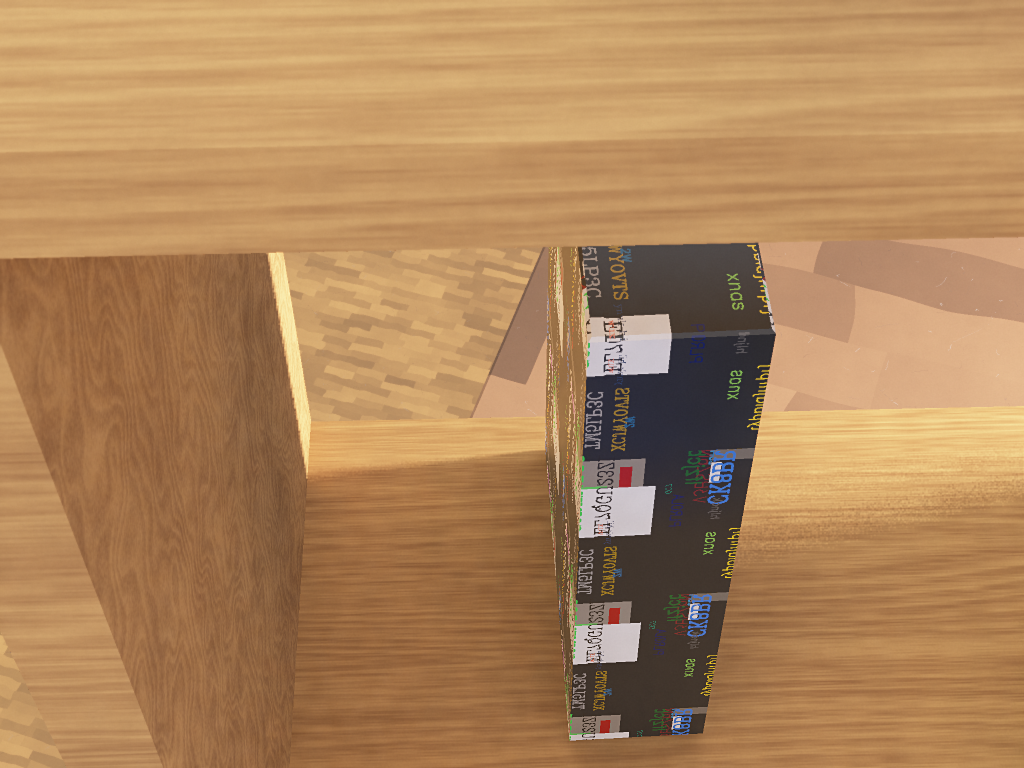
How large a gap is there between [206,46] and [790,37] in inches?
2.62

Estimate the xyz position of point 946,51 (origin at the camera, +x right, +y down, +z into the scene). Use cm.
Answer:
(4.9, -3.8, 19.3)

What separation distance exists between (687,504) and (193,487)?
4.60 inches

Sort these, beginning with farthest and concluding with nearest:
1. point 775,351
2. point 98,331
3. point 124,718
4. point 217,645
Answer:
point 775,351, point 217,645, point 124,718, point 98,331

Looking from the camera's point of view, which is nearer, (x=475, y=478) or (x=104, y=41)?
(x=104, y=41)

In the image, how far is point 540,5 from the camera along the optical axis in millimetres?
198

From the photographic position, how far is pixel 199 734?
33.9 centimetres

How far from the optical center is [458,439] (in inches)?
21.67

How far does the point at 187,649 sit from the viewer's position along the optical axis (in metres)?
0.328

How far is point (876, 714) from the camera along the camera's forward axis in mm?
490

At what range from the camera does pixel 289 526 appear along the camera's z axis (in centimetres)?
49.2

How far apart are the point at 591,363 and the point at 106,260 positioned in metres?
0.115

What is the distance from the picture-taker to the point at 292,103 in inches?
7.41

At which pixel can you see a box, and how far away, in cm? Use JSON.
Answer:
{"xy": [649, 470], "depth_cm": 38.0}

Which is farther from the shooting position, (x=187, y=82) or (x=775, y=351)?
(x=775, y=351)

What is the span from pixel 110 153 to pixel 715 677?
13.68 inches

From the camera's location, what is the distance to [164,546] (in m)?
0.308

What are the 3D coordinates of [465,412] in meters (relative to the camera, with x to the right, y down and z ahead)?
(-0.058, 0.036, 2.130)
